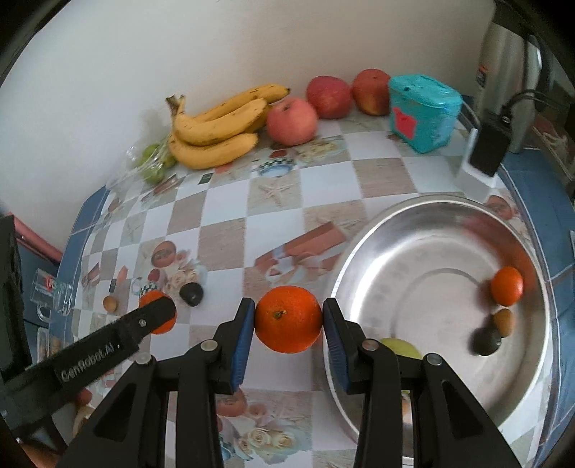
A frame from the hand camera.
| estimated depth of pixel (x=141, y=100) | 12.4 inches |
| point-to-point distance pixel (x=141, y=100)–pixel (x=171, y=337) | 18.3 inches |
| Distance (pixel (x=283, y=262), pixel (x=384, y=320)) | 4.4 inches |
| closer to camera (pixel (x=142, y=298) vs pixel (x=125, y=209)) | pixel (x=142, y=298) |
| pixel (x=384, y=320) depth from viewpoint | 6.7 inches |
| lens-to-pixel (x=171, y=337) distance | 8.6 inches |
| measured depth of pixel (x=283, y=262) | 8.7 inches |
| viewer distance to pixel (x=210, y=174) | 12.5 inches |
